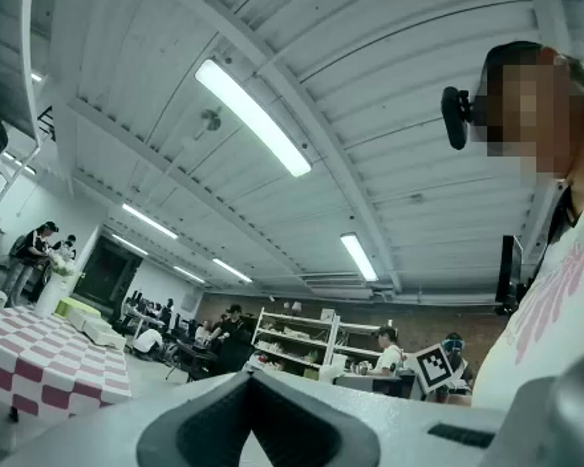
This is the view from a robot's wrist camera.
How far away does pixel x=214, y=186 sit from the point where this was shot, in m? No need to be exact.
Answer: Approximately 2.88 m.
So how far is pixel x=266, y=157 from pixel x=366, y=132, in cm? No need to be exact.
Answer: About 109 cm, straight-line.
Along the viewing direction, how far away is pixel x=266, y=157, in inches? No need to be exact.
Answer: Roughly 91 in from the viewpoint.
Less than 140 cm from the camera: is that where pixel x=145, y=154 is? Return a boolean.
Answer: false
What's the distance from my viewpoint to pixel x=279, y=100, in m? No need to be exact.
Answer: Depth: 1.73 m.
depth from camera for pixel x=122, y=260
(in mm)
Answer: About 4307 mm from the camera.
